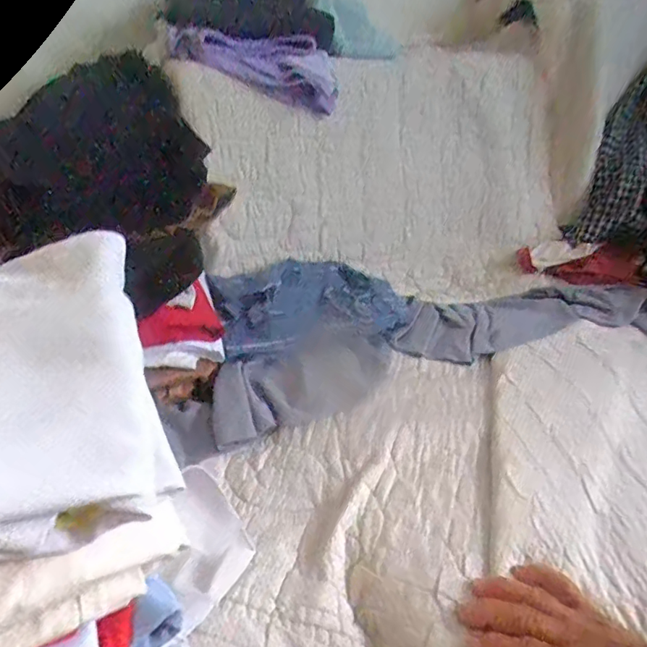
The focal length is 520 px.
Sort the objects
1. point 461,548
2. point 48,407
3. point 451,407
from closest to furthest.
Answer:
point 48,407
point 461,548
point 451,407

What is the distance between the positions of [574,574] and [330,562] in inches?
7.48

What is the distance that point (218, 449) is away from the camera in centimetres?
49.8

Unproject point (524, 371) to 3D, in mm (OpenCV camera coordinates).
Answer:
(229, 55, 596)

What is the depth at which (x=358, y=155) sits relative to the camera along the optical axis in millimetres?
720

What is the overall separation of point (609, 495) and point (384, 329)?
0.289 metres

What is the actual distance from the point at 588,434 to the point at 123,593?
1.520 ft

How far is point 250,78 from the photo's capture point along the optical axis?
63.0cm

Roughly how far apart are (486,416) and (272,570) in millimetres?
268

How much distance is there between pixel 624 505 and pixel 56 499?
0.464 m

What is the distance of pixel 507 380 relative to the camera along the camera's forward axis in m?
0.585

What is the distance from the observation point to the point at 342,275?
2.329 ft

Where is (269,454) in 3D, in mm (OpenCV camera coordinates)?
(-51, 125, 497)

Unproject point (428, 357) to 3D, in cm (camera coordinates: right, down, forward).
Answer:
(12.6, 4.0, 62.5)

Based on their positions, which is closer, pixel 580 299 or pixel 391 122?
pixel 580 299

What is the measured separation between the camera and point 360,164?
2.381 ft

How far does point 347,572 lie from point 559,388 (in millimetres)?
316

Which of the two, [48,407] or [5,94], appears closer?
[48,407]

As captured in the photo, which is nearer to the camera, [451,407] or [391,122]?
[451,407]

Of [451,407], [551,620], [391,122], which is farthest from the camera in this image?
[391,122]

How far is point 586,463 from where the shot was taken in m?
0.499

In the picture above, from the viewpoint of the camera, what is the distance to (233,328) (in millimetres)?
600

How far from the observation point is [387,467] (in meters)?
0.487
